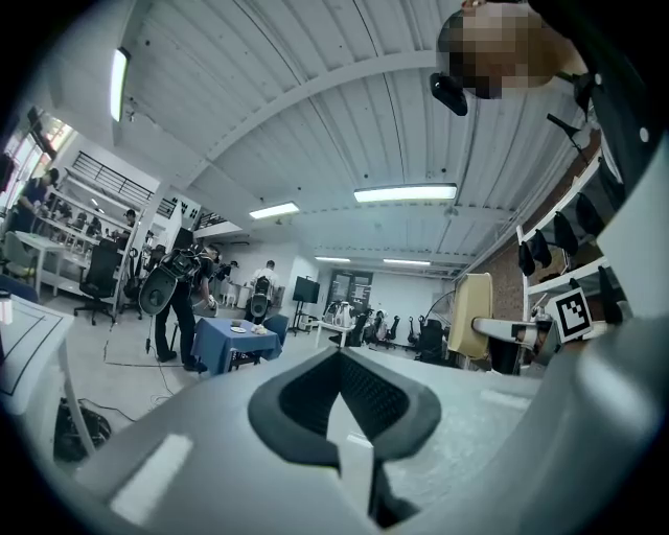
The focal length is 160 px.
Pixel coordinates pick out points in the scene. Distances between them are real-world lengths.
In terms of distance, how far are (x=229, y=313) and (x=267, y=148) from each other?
13.621 ft

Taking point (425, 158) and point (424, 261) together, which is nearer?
point (425, 158)

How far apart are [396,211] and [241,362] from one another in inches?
116.11

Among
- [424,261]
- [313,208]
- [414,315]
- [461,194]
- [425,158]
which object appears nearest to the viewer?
[425,158]

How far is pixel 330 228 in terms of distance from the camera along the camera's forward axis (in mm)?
3736

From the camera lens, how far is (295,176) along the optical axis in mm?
2183

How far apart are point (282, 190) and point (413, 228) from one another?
8.559 ft

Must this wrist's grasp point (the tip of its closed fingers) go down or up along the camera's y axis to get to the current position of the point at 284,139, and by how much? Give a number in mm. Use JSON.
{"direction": "up", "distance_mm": 1636}

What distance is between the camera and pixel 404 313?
196.39 inches

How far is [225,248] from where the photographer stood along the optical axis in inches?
236.12

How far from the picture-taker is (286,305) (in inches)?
173.94

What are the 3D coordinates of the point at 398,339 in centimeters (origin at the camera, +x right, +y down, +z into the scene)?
(209.7, 232.1, 482.9)

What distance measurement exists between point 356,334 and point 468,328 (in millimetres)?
2827

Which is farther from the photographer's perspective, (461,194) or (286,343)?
(286,343)

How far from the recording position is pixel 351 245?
4489 mm

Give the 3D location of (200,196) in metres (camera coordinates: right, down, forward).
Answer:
(-3.153, -1.696, 2.813)

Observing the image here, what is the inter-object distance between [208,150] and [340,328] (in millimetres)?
3434

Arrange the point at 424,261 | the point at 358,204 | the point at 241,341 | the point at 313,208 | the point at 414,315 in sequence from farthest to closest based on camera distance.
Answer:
the point at 414,315, the point at 424,261, the point at 313,208, the point at 358,204, the point at 241,341

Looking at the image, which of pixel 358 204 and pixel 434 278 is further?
pixel 434 278

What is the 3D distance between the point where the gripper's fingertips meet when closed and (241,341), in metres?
1.49

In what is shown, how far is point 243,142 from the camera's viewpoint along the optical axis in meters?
1.59

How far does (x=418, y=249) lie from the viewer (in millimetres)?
3822

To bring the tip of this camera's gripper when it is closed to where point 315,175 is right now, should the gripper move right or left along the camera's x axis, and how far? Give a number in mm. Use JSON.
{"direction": "left", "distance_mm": 312}

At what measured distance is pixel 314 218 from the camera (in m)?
3.17

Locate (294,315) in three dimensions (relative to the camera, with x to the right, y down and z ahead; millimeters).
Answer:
(-1280, 1399, 4679)

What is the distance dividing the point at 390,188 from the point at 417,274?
4223 millimetres

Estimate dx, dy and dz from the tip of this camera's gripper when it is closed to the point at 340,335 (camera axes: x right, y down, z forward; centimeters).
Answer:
(7.6, 122.2, 279.2)
